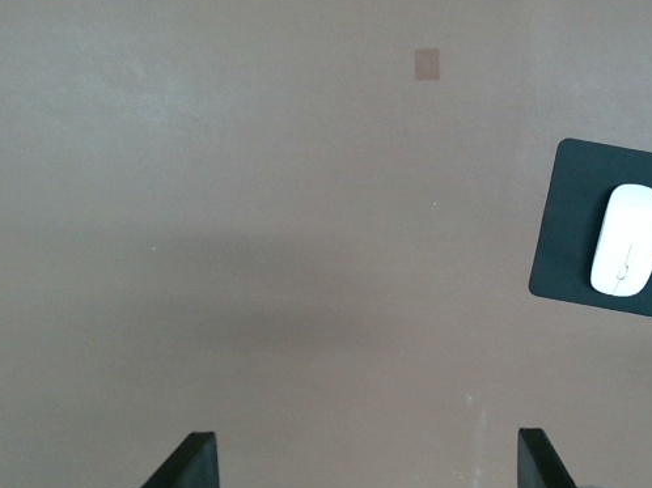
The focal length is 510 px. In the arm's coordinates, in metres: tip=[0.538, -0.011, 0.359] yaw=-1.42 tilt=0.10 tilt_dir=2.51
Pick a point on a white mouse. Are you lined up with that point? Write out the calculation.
White mouse: pixel (635, 215)
Where the gripper would land: (418, 250)
Gap right in the image ≈ 0.211 m
Gap up in the image ≈ 0.037 m
Image right, in the arm's axes = (cos(yaw), sin(yaw)) = (cos(-1.42), sin(-1.42)) = (0.150, -0.989)
Image up, in the arm's axes = (-sin(yaw), cos(yaw)) = (0.989, 0.150)
Move = gap right * image right + gap up * image up = 0.211 * (0.150, -0.989) + 0.037 * (0.989, 0.150) = (0.068, -0.203) m
New position = tip + move = (0.538, -0.011) + (0.068, -0.203) = (0.606, -0.214) m
Distance to move = sqrt(0.068^2 + (-0.203)^2) = 0.214 m
Lined up (within 0.02 m)? 0.214 >= 0.02, so no
